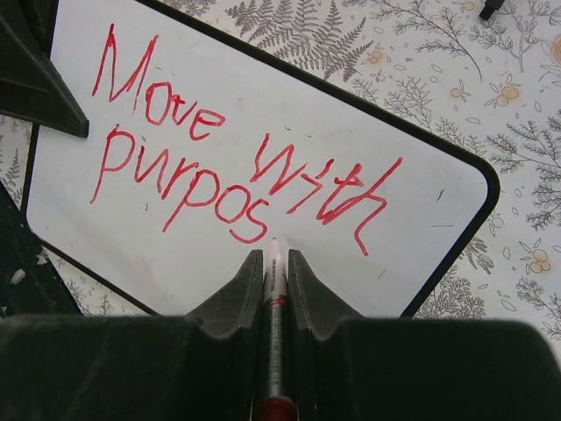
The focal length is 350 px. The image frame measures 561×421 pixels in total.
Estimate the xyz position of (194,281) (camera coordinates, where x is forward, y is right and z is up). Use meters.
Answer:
(0.246, -0.062, -0.048)

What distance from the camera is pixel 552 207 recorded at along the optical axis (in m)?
0.259

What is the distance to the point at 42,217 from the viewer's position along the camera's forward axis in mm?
276

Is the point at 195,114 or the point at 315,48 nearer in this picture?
the point at 195,114

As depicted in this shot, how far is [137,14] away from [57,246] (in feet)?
0.623

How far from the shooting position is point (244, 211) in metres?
0.220

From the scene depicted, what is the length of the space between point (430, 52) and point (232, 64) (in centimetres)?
20.4

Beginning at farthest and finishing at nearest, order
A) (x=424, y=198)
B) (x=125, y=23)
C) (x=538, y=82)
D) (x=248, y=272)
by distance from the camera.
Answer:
(x=538, y=82)
(x=125, y=23)
(x=424, y=198)
(x=248, y=272)

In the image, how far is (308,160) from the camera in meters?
0.199

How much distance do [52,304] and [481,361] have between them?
1.240ft

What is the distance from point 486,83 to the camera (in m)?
0.290

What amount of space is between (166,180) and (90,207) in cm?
7.3

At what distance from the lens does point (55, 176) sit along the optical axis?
261 mm

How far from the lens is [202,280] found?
24.4cm

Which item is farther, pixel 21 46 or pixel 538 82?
pixel 538 82

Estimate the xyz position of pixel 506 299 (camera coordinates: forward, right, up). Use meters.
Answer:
(0.251, 0.166, -0.063)

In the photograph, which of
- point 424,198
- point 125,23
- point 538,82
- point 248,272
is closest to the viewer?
point 248,272

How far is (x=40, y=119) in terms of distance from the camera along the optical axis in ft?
0.784

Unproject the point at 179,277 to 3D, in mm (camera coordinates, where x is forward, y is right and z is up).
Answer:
(250, -73, -46)

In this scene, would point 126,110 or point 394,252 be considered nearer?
point 394,252

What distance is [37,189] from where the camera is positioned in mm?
270

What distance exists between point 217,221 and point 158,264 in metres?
0.063

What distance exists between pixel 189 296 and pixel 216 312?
0.587ft
